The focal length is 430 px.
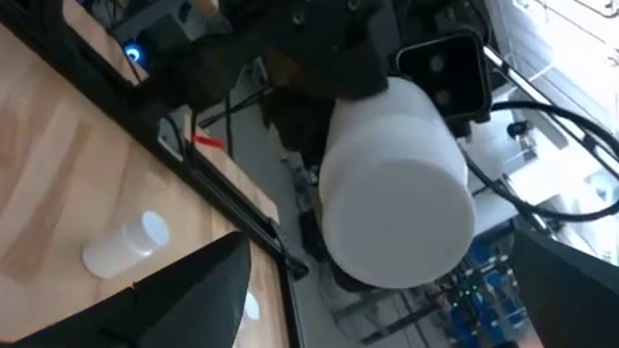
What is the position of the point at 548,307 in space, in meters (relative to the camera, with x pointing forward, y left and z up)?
(0.087, -0.051, -0.028)

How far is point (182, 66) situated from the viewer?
0.559m

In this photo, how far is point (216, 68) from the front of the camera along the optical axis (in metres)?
0.551

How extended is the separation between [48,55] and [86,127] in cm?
9.1

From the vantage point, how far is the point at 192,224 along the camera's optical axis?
0.628m

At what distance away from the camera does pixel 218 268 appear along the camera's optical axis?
85mm

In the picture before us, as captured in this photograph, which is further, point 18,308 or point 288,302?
point 288,302

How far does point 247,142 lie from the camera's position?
394.7 cm

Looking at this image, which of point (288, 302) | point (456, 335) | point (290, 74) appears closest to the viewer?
point (290, 74)

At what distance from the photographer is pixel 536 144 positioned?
490.0cm

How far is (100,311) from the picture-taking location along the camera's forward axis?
0.225ft

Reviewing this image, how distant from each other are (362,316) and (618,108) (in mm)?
2985

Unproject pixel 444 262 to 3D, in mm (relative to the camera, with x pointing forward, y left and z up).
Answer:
(97, -31, -20)

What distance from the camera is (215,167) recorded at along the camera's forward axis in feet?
2.541

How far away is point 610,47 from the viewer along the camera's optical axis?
3.534 m

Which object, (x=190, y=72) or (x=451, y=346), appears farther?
(x=451, y=346)

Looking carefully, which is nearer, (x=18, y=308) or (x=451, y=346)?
(x=18, y=308)

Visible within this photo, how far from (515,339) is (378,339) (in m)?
1.569

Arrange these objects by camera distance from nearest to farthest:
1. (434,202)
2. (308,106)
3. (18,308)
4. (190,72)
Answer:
(434,202), (308,106), (18,308), (190,72)

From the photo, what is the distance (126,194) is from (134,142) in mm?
102

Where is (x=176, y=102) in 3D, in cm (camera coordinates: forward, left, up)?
(59.5, 17.3, 9.5)

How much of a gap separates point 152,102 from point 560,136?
5.295 meters
